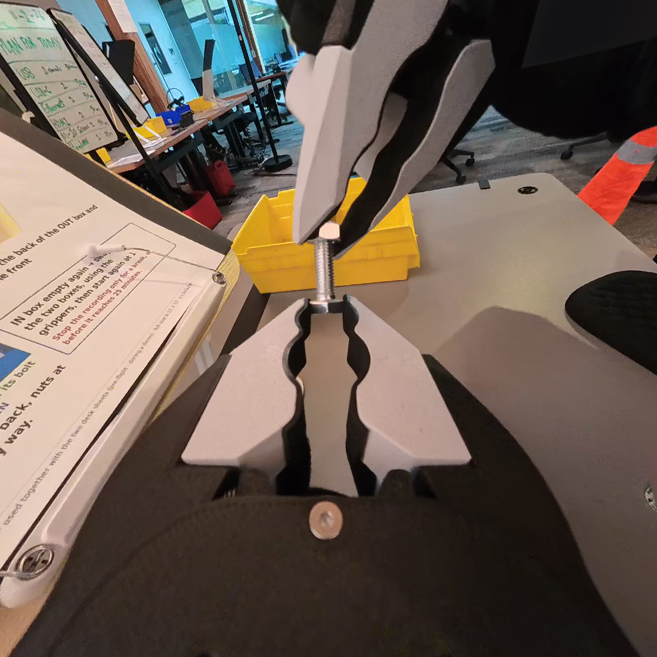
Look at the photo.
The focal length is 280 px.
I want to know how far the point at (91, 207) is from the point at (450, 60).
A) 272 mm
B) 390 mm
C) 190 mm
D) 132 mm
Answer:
A)
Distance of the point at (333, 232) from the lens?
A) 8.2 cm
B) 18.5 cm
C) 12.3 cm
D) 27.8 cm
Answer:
C)
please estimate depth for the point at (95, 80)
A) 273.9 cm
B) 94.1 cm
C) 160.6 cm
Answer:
B)
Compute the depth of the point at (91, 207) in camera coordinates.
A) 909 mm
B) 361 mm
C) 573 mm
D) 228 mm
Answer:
D)
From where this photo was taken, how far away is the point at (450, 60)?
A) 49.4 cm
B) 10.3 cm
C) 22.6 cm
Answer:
B)
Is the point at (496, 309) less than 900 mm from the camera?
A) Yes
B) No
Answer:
A)
